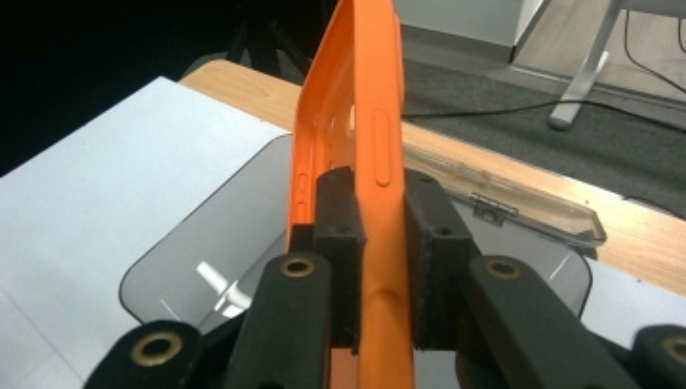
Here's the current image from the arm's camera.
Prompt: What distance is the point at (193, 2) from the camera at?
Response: 131.4 cm

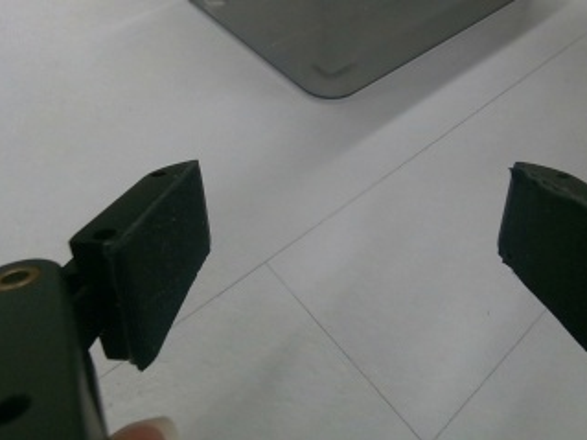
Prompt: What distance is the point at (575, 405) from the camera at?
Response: 13.7 cm

